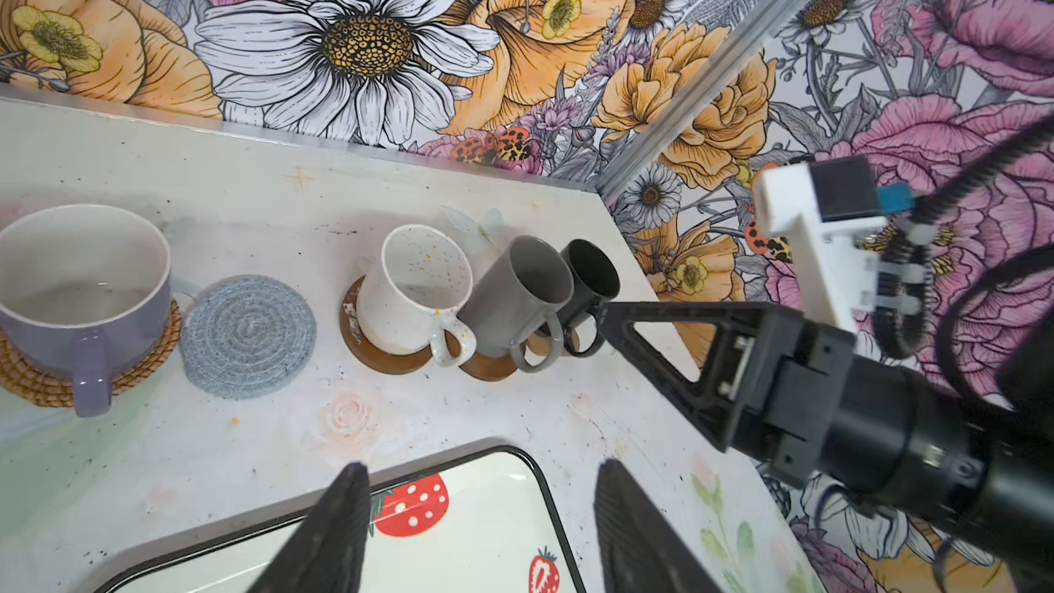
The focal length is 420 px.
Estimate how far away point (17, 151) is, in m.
0.368
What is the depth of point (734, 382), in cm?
18.9
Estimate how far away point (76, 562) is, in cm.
25.4
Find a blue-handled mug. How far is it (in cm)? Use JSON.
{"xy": [75, 267], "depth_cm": 30.7}
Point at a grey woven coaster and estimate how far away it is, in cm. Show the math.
Pixel: (251, 322)
Edges: (236, 277), (260, 396)
Size in pixels = sqrt((260 - 236)**2 + (396 - 277)**2) = 121 px
Actual size ~ 10.7 cm
Depth = focal length * actual size / size in pixels = 420 * 10.7 / 121 = 37.1 cm
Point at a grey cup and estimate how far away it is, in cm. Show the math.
Pixel: (519, 294)
Edges: (494, 357), (559, 253)
Size in pixels = sqrt((559 - 494)**2 + (357 - 253)**2) = 123 px
Actual size ~ 12.9 cm
Depth = focal length * actual size / size in pixels = 420 * 12.9 / 123 = 44.0 cm
